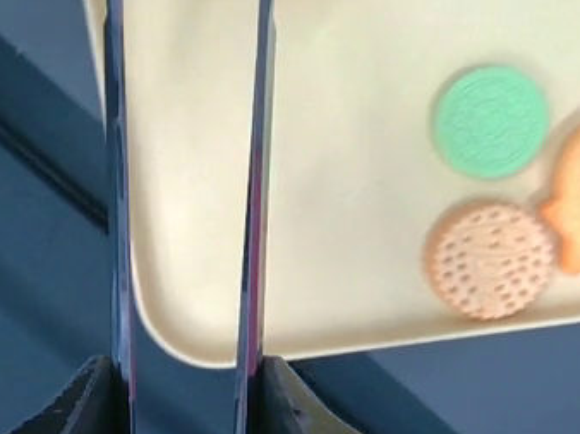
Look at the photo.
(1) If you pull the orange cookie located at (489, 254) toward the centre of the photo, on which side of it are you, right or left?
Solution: Left.
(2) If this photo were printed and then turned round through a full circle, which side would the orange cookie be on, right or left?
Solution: Right.
